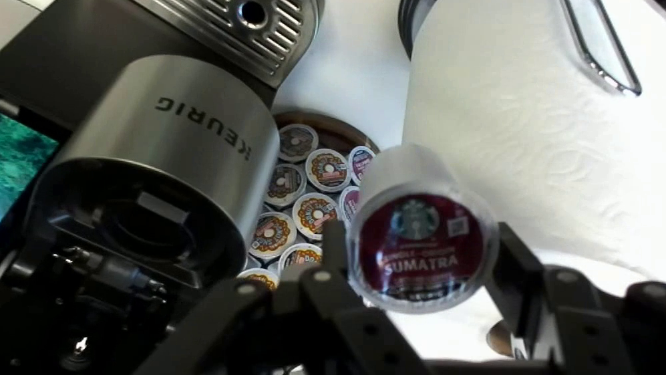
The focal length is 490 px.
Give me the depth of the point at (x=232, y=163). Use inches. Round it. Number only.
11
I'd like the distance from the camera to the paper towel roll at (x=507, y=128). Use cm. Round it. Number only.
26
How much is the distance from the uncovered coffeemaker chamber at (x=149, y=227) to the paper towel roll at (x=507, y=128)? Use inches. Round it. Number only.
8
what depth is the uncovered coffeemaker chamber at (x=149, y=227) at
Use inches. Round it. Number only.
11
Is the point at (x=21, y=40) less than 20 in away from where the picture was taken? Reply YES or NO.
YES
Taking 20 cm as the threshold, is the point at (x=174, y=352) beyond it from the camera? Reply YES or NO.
NO
